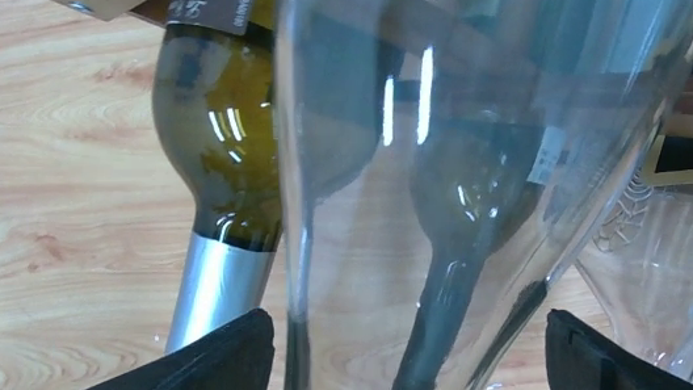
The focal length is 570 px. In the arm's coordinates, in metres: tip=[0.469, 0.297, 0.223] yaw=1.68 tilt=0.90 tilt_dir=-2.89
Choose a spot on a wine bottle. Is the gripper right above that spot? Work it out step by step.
Wine bottle: pixel (213, 76)
Where the gripper would land: (476, 289)
Offset right in the picture ≈ -0.061 m
Offset up in the picture ≈ 0.071 m
Picture right, in the arm's axes = (cos(yaw), sin(yaw)) = (cos(1.68), sin(1.68)) = (-0.109, 0.994)
Picture up, in the arm's axes = (-sin(yaw), cos(yaw)) = (-0.994, -0.109)
Move = offset right · picture right + offset up · picture up = -0.061 · (-0.109, 0.994) + 0.071 · (-0.994, -0.109) = (-0.064, -0.068) m
Target = tip + move = (0.469, 0.297) + (-0.064, -0.068) = (0.405, 0.229) m
Distance to move = √((-0.064)² + (-0.068)²) = 0.093 m
Lined up (within 0.02 m)? 0.093 ≥ 0.02, so no
